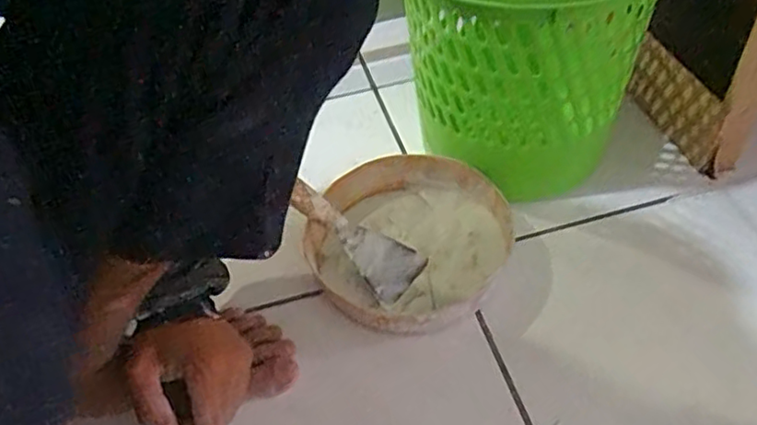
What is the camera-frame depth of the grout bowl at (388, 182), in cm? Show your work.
Opposite edges: (302, 243), (514, 243)
Actual size parallel to the image plane ~ 21.4 cm
Size in the image = 514 - 302 = 212 px
Focal length ~ 640 px
Distance = focal length * actual size / size in the image = 640 * 21.4 / 212 = 64.6 cm
